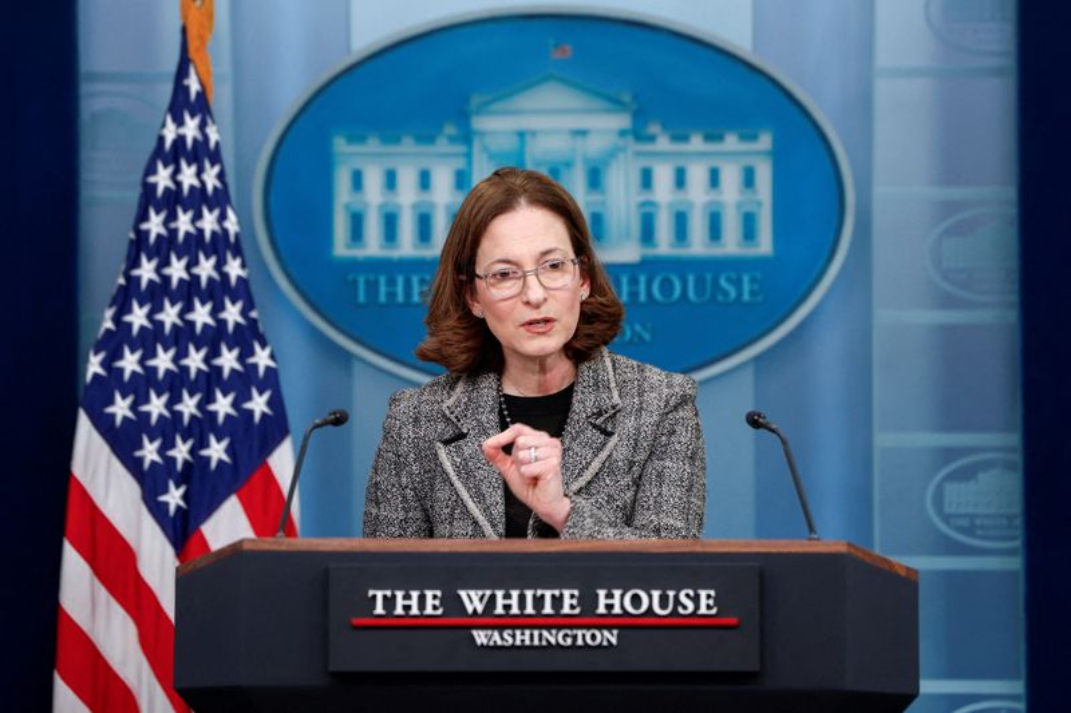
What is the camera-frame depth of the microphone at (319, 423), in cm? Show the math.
Opposite edges: (346, 410), (276, 535)
Actual size across the view ≈ 23.3 cm
Apparent size = √((346 − 276)² + (535 − 410)²) = 143 px
Focal length ≈ 3000 px
Depth = focal length × actual size / apparent size = 3000 × 23.3 / 143 = 488.8 cm
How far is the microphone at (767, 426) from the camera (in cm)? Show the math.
Opposite edges: (751, 410), (819, 538)
Actual size across the view ≈ 22.5 cm
Apparent size = √((819 − 751)² + (538 − 410)²) = 145 px
Depth = focal length × actual size / apparent size = 3000 × 22.5 / 145 = 465.5 cm
